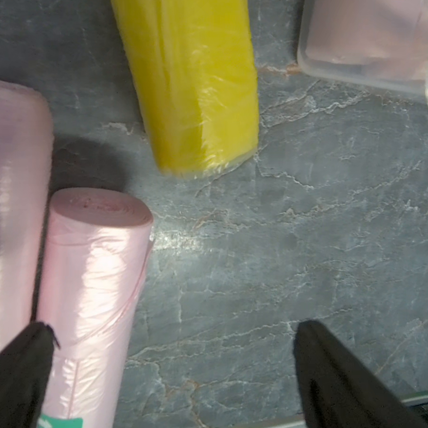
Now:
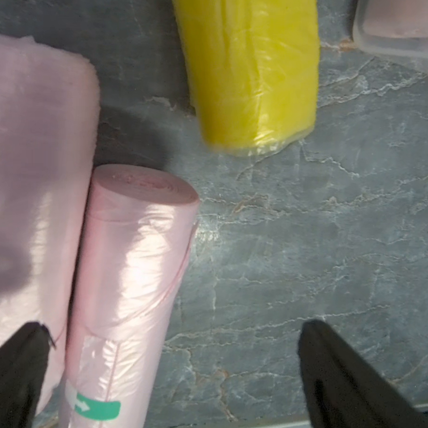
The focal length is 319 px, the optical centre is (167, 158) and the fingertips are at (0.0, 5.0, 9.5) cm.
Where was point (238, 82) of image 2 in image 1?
[179, 113]
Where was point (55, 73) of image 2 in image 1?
[4, 112]
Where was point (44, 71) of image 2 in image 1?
out of view
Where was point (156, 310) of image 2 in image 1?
[114, 327]
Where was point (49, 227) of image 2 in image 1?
[4, 255]
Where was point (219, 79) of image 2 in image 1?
[163, 109]
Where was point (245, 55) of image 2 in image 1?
[185, 89]
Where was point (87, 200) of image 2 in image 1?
[44, 225]
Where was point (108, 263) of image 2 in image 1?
[64, 285]
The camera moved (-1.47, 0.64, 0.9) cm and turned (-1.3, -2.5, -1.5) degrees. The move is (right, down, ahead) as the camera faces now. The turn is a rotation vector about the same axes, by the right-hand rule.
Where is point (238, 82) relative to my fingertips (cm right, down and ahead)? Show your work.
Match in image 1: (179, 113)
Lens distortion: small
With the camera's turn undone = (179, 113) rotated by (1.3, 2.5, 1.5) degrees = (194, 106)
Disparity in x = 194 - 238 = -44 px
Pixels from centre = 194 - 167 = 27 px
Depth = (focal length * move right - pixels from centre * move ahead) / disparity = (319 * (-1.47) - 27 * 0.9) / (-44) = (-468.93 - 24.3) / (-44) = -493.23 / (-44) = 11.2 cm
Right of the camera: about 2.5 cm
Down from the camera: about -2.5 cm
From the fingertips = (right, down, depth) - fingertips = (2.5, -2.5, 11.2) - (0.0, 5.0, 9.5) = (2.5, -7.5, 1.7) cm
Would the fingertips close on that exact spot? no
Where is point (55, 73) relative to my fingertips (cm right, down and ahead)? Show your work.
Match in image 1: (4, 112)
Lens distortion: small
With the camera's turn undone = (4, 112) rotated by (1.3, 2.5, 1.5) degrees = (22, 102)
Disparity in x = 22 - 55 = -33 px
Pixels from centre = 22 - 167 = -145 px
Depth = (focal length * move right - pixels from centre * move ahead) / disparity = (319 * (-1.47) - (-145) * 0.9) / (-33) = (-468.93 - (-130.5)) / (-33) = -338.43 / (-33) = 10.3 cm
Right of the camera = (x - centre x) * depth / focal length = (55 - 167) * 10.3 / 319 = -3.6 cm
Down from the camera = (y - centre y) * depth / focal length = (73 - 158) * 10.3 / 319 = -2.7 cm
From the fingertips = (right, down, depth) - fingertips = (-3.6, -2.7, 10.3) - (0.0, 5.0, 9.5) = (-3.6, -7.7, 0.8) cm
Would the fingertips close on that exact spot? no
